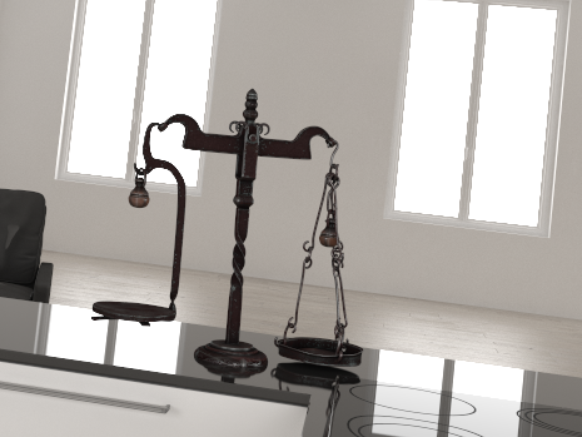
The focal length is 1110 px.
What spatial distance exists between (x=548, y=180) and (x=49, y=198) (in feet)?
18.5

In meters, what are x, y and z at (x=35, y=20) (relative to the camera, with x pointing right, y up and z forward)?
(-3.01, 2.32, 12.70)

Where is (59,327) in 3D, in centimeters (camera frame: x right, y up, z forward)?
(-44, -21, 211)

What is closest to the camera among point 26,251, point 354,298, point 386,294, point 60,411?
point 60,411

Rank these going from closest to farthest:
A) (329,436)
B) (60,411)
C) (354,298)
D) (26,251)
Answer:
(329,436), (60,411), (26,251), (354,298)

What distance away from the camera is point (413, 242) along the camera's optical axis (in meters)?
12.5

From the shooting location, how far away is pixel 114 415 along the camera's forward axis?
181cm

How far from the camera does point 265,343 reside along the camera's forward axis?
2240 mm

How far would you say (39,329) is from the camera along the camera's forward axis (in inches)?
80.8

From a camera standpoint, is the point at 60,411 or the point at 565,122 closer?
the point at 60,411

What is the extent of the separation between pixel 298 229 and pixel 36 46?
3729mm

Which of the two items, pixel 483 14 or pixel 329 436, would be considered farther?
pixel 483 14

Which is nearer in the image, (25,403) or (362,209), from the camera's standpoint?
(25,403)

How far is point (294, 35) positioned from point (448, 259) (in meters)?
3.01

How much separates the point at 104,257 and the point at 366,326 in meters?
4.18

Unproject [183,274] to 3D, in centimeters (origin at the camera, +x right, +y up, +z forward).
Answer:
(-116, -60, 1193)

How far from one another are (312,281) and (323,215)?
28.9 inches

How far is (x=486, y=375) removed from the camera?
2210 millimetres

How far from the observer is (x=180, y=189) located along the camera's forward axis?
1.95 metres

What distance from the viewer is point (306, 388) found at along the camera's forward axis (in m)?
1.84

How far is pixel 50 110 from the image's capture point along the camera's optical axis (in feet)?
41.8

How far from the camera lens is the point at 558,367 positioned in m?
8.69

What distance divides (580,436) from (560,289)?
1100 centimetres
